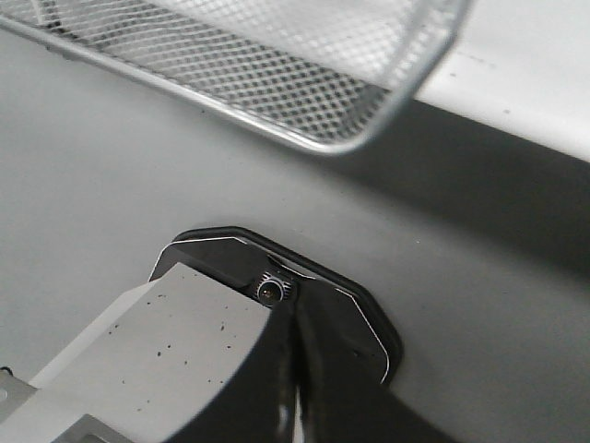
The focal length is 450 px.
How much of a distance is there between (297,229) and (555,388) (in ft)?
1.98

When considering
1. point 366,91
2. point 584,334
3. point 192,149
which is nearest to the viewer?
point 366,91

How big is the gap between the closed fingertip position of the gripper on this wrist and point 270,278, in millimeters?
734

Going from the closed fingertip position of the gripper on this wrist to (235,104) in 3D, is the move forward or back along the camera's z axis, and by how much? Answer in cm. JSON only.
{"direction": "forward", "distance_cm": 6.3}

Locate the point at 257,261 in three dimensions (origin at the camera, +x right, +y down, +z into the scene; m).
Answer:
(-0.070, 0.103, 0.919)

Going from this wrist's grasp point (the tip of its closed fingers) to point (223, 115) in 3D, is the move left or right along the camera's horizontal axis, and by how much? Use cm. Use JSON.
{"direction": "left", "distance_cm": 3.0}

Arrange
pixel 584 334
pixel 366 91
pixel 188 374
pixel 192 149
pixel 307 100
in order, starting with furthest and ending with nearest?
pixel 192 149, pixel 584 334, pixel 188 374, pixel 307 100, pixel 366 91

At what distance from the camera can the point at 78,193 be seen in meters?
1.14

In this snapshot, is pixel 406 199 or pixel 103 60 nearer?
pixel 103 60

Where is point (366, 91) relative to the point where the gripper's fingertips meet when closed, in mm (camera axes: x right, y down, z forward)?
(23, -73, 41)

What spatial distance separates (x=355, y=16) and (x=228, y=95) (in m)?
0.11

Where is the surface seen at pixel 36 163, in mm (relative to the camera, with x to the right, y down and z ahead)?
(-650, -120, 1164)

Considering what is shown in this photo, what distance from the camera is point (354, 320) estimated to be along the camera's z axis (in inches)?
37.48

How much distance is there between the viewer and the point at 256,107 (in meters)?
0.18

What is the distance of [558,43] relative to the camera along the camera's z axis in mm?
231

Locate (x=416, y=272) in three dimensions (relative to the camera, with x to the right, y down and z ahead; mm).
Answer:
(262, 130, 959)

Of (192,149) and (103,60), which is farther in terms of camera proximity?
(192,149)

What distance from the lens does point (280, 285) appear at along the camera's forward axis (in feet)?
2.72

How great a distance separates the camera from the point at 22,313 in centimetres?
118.8

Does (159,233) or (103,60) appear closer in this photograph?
(103,60)

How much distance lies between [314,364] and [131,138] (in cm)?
111.3

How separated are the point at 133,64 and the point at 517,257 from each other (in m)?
0.89

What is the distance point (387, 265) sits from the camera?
973mm

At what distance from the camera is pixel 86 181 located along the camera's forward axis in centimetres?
113.6

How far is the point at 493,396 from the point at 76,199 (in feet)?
3.46

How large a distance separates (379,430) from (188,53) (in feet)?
0.65

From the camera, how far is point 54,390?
52.5cm
